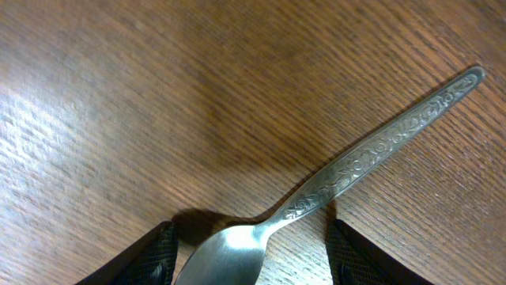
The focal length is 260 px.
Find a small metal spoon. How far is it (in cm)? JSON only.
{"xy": [225, 261], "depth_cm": 9.4}
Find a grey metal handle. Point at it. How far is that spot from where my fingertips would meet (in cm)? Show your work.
Where the fingertips would meet: at (251, 234), depth ≈ 9.5 cm
Grey metal handle: at (357, 161), depth ≈ 9.0 cm
Ahead = object depth - fingertip depth = 9.0 - 9.5 = -0.5 cm
Right of the fingertips ≈ 3.7 cm
Down from the fingertips ≈ -2.7 cm
Total distance = √(ahead² + right² + down²) = √((-0.5)² + 3.7² + (-2.7)²) = 4.6 cm
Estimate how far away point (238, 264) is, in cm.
9.4
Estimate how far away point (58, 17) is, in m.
0.079
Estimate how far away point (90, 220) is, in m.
0.096
